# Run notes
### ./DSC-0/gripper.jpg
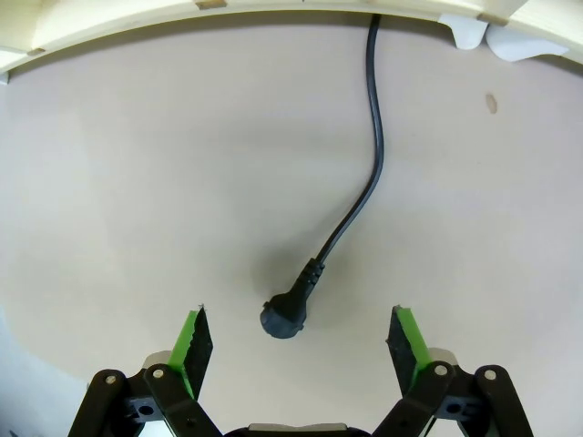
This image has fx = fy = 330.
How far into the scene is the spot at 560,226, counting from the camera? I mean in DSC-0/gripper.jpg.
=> Approximately 22.3 centimeters.
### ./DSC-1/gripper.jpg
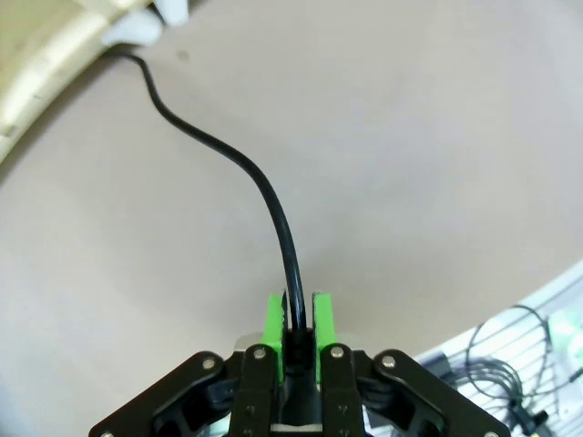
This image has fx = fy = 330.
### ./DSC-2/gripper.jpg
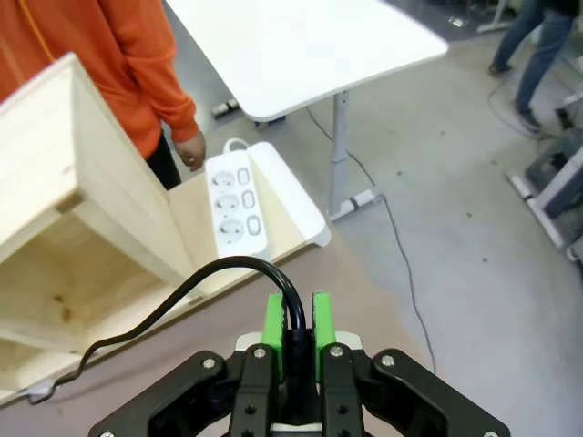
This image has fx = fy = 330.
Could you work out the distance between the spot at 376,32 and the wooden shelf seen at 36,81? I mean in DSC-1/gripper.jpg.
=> Approximately 33.7 centimeters.
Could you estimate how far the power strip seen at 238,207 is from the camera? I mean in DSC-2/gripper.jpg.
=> Approximately 45.5 centimeters.
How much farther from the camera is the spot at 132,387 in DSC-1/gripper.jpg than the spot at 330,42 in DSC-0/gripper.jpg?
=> 10.2 centimeters.
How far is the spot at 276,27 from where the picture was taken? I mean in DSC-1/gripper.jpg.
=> Approximately 26.8 centimeters.
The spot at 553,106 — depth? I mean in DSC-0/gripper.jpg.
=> Approximately 20.6 centimeters.
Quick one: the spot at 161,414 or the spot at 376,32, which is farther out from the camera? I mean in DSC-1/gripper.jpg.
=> The spot at 376,32.
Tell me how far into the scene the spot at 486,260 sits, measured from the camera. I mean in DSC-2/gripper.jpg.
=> Approximately 136.4 centimeters.
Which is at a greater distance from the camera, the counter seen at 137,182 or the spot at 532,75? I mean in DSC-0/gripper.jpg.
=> The counter seen at 137,182.
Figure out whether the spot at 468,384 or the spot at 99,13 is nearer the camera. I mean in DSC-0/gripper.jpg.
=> The spot at 468,384.
